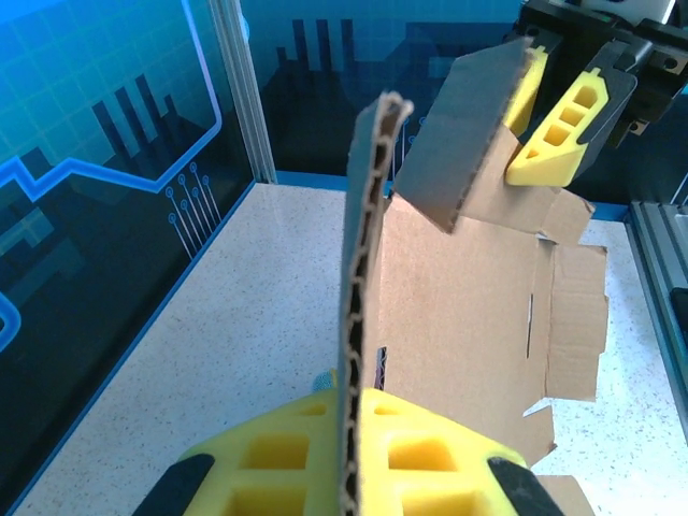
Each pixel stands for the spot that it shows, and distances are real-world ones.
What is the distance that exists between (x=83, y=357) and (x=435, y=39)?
27.39 inches

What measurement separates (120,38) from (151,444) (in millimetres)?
516

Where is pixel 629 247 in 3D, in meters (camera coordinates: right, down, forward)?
(0.462, -0.016, 0.670)

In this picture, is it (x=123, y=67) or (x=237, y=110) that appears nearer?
(x=123, y=67)

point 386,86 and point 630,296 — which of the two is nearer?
point 630,296

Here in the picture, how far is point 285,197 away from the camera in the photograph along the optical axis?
84.8 centimetres

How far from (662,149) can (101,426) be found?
92.6 cm

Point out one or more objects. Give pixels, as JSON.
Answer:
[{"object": "open sheet", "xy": [462, 312]}]

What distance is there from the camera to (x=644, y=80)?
0.225m

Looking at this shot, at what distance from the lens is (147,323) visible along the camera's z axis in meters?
0.645

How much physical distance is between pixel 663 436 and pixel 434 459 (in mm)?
543

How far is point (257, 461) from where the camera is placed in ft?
0.225

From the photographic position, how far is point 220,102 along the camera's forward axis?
2.511 ft

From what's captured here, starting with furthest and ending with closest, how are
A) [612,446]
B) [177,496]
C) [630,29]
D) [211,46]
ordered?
[211,46] → [612,446] → [630,29] → [177,496]

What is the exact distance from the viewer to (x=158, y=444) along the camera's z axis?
0.501m

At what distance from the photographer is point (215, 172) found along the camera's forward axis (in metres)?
0.782

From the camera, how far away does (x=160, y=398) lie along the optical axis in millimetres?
545

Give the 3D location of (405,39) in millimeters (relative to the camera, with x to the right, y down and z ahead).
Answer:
(101, -355, 676)
